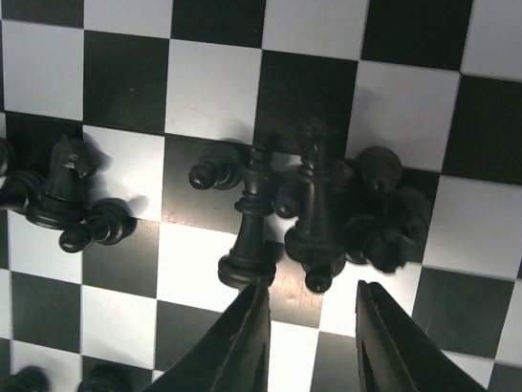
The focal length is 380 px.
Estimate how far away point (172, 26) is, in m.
0.12
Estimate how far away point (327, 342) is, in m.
0.14
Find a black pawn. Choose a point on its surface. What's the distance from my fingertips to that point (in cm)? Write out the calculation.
Where the fingertips would meet: pixel (312, 302), depth ≈ 9.6 cm
Black pawn: pixel (107, 224), depth ≈ 13.1 cm
Ahead = object depth - fingertip depth = 13.1 - 9.6 = 3.5 cm
Right of the fingertips ≈ -7.1 cm
Down from the fingertips ≈ -1.5 cm
Straight-line distance = √(ahead² + right² + down²) = √(3.5² + (-7.1)² + (-1.5)²) = 8.1 cm
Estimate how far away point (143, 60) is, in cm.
12.7
